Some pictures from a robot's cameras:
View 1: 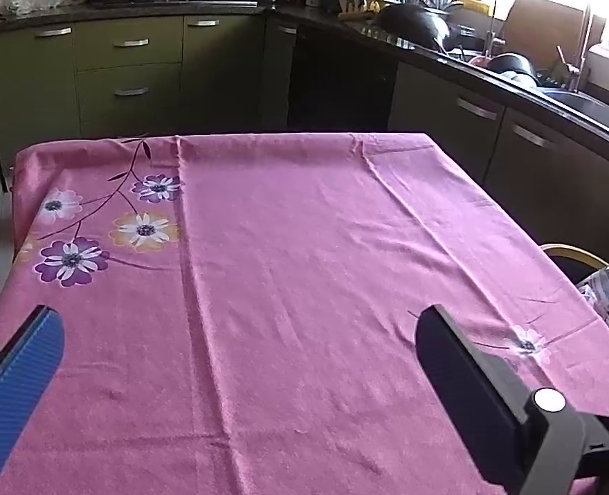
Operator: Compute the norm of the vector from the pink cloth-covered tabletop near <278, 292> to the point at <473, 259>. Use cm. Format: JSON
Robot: {"result_cm": 23.1}
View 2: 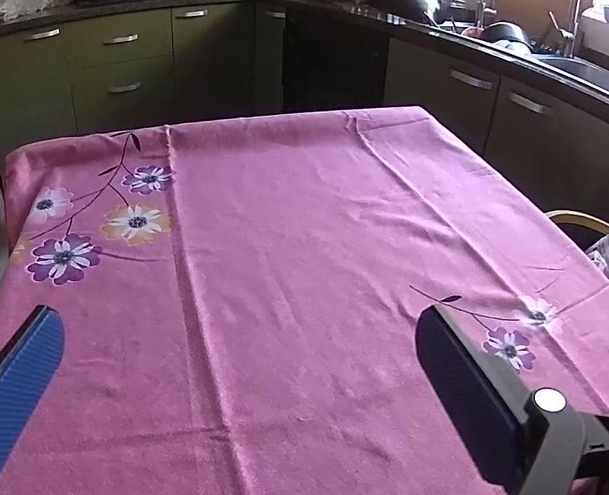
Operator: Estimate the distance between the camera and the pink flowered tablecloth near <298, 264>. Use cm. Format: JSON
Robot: {"result_cm": 38.1}
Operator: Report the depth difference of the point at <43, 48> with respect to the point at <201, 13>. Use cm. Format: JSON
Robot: {"result_cm": -28.6}
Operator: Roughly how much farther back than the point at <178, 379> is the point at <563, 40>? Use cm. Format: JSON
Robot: {"result_cm": 74.0}
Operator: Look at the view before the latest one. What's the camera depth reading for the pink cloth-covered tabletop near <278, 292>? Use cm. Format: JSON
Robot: {"result_cm": 37.7}
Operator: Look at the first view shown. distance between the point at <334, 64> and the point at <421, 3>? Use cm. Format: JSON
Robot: {"result_cm": 52.6}
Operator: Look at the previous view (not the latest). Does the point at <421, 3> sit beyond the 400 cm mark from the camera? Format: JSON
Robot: {"result": false}
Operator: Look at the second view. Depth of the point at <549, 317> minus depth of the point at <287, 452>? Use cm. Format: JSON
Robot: {"result_cm": 10.1}
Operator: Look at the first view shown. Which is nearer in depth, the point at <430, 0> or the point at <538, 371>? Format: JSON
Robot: {"result": "point at <538, 371>"}
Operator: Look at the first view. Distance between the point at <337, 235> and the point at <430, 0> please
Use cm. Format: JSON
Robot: {"result_cm": 150.2}
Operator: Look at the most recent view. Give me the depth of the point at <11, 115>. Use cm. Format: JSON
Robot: {"result_cm": 140.8}
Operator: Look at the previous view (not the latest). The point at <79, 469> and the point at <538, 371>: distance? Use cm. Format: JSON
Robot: {"result_cm": 36.5}
